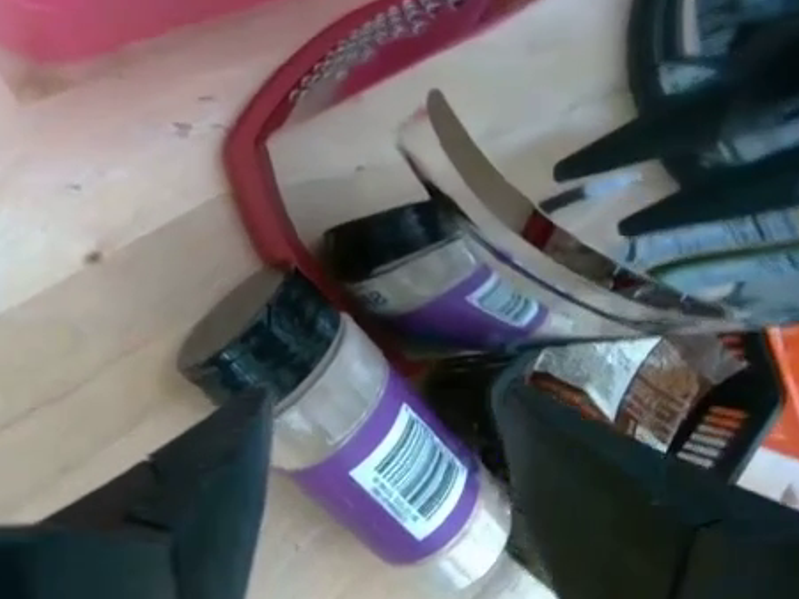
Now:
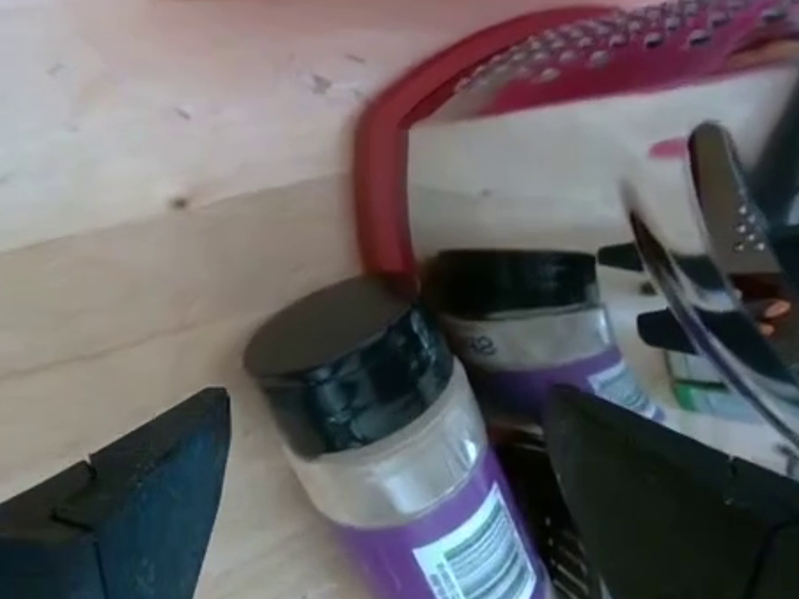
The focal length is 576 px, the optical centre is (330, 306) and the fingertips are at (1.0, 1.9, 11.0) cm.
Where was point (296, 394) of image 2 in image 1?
[218, 377]
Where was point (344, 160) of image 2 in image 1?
[221, 182]
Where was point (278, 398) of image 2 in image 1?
[206, 384]
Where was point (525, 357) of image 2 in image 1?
[412, 297]
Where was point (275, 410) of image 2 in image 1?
[209, 394]
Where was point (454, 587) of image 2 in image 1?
[393, 493]
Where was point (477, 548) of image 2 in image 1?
[402, 456]
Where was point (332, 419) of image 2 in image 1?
[248, 387]
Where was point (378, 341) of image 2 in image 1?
[263, 318]
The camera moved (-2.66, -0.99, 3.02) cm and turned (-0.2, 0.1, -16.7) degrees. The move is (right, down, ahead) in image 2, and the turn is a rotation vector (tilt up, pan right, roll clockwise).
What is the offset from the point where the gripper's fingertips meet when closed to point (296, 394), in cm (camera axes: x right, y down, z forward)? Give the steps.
Match in image 1: (218, 377)
Lens distortion: small
With the camera's turn undone = (218, 377) rotated by (0.2, -0.1, 16.7) degrees = (202, 340)
Shift in x = 202 - 296 = -94 px
Pixels from centre = 202 - 330 = -128 px
Depth = (focal length · move right - pixels from centre · move ahead) / shift = (576 · (-2.66) - (-128) · 3.02) / (-94) = (-1532.16 - (-386.56)) / (-94) = -1145.6 / (-94) = 12.2 cm
Right of the camera = (x - centre x) · depth / focal length = (296 - 330) · 12.2 / 576 = -0.7 cm
Down from the camera = (y - centre y) · depth / focal length = (394 - 306) · 12.2 / 576 = 1.9 cm
Offset = (right, down, depth) - fingertips = (-0.7, 1.9, 12.2) - (1.0, 1.9, 11.0) = (-1.7, 0.0, 1.2) cm
Between the fingers? maybe
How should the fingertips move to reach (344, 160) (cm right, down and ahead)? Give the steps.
Match in image 1: (221, 182)
Lens distortion: small
With the camera's turn undone = (221, 182) rotated by (0.2, -0.1, 16.7) degrees = (260, 154)
Shift in x = 260 - 344 = -84 px
Pixels from centre = 260 - 330 = -70 px
Depth = (focal length · move right - pixels from centre · move ahead) / shift = (576 · (-2.66) - (-70) · 3.02) / (-84) = (-1532.16 - (-211.4)) / (-84) = -1320.76 / (-84) = 15.7 cm
Right of the camera = (x - centre x) · depth / focal length = (344 - 330) · 15.7 / 576 = 0.4 cm
Down from the camera = (y - centre y) · depth / focal length = (160 - 306) · 15.7 / 576 = -4.0 cm
Offset = (right, down, depth) - fingertips = (0.4, -4.0, 15.7) - (1.0, 1.9, 11.0) = (-0.6, -5.9, 4.7) cm
Between the fingers? no
